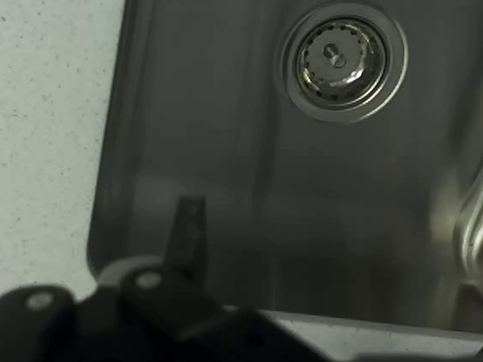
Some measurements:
Ignore everything else; how wide is the drain at (344, 57)? (in cm) Answer in JSON.
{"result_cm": 11.1}
How far away does the drain at (344, 57) sit from the point where this was shot? (in cm) Answer in JSON.
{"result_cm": 57.1}
